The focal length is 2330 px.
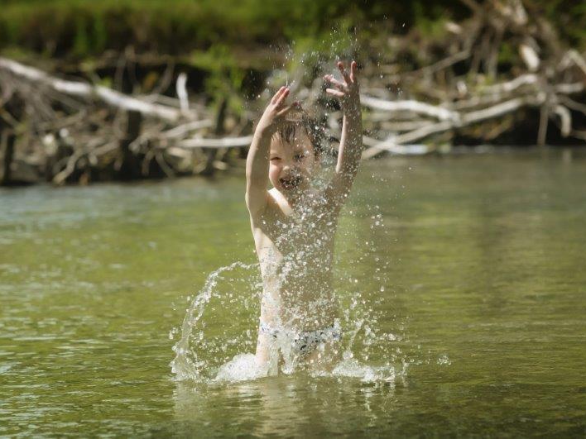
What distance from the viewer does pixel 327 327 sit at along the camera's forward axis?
10.9 meters

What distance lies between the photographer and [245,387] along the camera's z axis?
10625mm

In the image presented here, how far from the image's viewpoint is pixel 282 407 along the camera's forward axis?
970 centimetres

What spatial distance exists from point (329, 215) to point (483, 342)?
69.5 inches

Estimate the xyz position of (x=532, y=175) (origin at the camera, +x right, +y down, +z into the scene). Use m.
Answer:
(3.46, -0.63, 33.72)

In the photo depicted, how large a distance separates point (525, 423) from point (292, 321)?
219 centimetres

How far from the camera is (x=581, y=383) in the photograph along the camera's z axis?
10314 millimetres

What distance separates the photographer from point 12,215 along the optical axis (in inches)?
1108

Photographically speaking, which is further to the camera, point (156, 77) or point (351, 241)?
point (156, 77)

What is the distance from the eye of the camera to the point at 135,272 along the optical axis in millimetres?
18967

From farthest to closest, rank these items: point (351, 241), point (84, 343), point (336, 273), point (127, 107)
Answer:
point (127, 107)
point (351, 241)
point (336, 273)
point (84, 343)

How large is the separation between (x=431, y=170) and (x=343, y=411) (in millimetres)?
27180

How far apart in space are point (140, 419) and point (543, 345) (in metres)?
3.29

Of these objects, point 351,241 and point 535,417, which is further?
point 351,241

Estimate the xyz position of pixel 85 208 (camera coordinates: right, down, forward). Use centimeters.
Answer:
(-260, -13, 2925)

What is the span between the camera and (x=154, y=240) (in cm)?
2284

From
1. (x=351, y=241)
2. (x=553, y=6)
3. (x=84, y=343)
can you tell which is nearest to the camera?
(x=84, y=343)

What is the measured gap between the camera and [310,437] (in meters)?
8.62

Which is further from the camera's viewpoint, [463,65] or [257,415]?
[463,65]

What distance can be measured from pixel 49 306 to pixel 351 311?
2390 mm

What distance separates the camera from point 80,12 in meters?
53.3

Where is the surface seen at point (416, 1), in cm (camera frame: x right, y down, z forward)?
(294, -520, 5553)

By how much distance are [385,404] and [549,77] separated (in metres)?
31.0
